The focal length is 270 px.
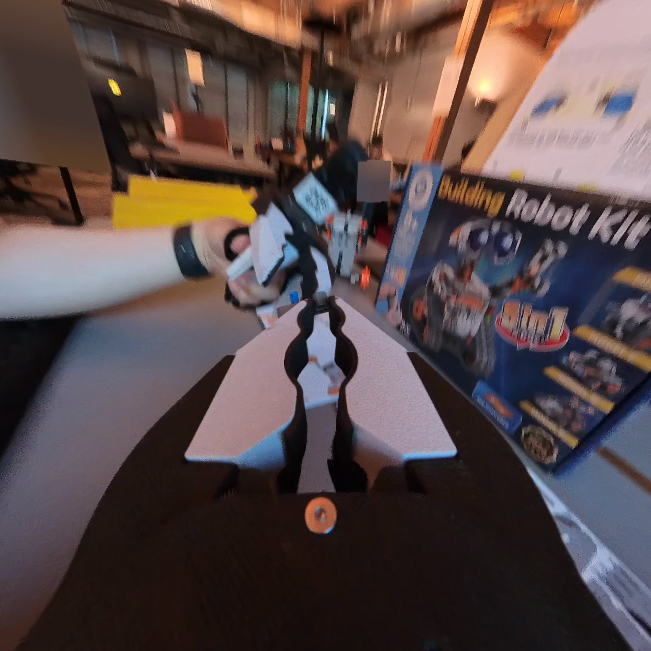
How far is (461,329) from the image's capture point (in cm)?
31.9

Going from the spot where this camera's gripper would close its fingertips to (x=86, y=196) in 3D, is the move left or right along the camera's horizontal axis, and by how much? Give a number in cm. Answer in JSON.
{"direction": "left", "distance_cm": 271.0}

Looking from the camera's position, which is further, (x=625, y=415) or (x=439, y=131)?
(x=439, y=131)

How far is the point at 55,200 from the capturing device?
9.104ft

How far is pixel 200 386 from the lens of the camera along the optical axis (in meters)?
0.083

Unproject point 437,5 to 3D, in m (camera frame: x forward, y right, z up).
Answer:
(3.409, 1.403, 3.988)

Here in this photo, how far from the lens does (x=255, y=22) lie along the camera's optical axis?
16.219ft

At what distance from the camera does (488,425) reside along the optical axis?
71mm

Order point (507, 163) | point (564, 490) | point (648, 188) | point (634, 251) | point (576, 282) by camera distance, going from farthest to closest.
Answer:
point (507, 163), point (648, 188), point (564, 490), point (576, 282), point (634, 251)

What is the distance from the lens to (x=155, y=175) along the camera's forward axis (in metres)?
1.441

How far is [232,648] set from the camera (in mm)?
37

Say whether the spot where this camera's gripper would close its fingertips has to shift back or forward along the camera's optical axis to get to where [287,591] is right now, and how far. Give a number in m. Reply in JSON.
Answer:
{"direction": "back", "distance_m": 0.112}

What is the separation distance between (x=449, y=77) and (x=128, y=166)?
3242mm

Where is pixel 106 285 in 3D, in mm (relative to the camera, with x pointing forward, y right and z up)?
(274, -219, 40)

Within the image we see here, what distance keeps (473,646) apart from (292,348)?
7.8 cm

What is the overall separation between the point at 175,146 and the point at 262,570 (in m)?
2.412

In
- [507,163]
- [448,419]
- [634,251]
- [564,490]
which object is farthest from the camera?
[507,163]

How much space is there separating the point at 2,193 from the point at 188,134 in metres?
1.798

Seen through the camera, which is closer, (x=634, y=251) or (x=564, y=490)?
(x=634, y=251)

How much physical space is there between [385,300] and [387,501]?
41.8 cm

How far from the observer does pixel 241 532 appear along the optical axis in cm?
4.8

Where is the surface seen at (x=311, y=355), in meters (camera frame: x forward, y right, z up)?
(0.345, -0.018, -0.038)

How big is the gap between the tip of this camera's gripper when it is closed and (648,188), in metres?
0.362

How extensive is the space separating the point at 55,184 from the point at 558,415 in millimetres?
4873

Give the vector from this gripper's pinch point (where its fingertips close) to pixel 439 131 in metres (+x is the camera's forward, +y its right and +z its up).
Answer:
(2.934, 1.287, 2.184)

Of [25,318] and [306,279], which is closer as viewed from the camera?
[306,279]

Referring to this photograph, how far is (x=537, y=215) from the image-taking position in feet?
0.780
